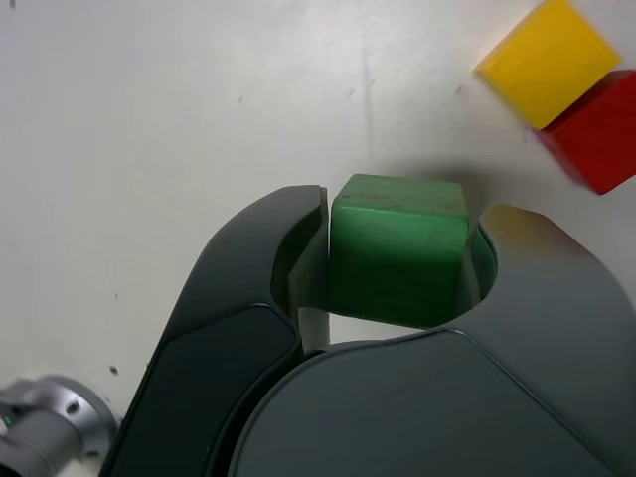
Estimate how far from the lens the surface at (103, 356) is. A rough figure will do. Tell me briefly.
Approximately 38 centimetres.
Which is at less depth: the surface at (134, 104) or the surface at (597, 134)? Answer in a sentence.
The surface at (597, 134) is in front.
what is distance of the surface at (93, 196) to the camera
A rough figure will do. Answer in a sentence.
I'd say 30 centimetres.
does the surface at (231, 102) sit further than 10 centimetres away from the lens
Yes.
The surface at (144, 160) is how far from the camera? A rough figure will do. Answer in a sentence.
It's about 27 centimetres away.
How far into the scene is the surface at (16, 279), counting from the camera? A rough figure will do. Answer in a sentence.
It's about 36 centimetres away.
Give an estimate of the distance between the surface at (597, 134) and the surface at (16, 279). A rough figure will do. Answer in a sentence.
I'd say 46 centimetres.
